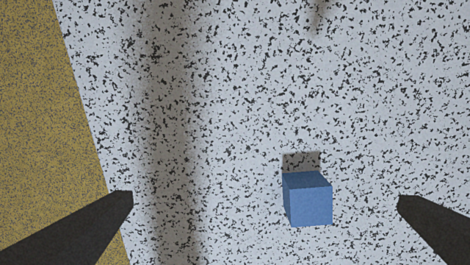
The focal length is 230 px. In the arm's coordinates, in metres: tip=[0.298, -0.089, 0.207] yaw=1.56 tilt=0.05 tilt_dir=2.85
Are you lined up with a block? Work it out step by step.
Block: pixel (307, 199)
Spot straight below the gripper: (247, 129)
Gap right in the picture ≈ 0.052 m
Gap up in the picture ≈ -0.054 m
Picture right, in the arm's axes = (cos(yaw), sin(yaw)) = (cos(1.56), sin(1.56)) = (0.011, 1.000)
Picture up, in the arm's axes = (-sin(yaw), cos(yaw)) = (-1.000, 0.011)
Move = gap right × picture right + gap up × picture up = 0.052 × (0.011, 1.000) + (-0.054) × (-1.000, 0.011) = (0.055, 0.051) m
Goal = tip + move = (0.298, -0.089) + (0.055, 0.051) = (0.353, -0.038) m
Length of the move = √(0.055² + 0.051²) = 0.075 m
Lined up (within 0.02 m)? 0.075 ≥ 0.02, so no
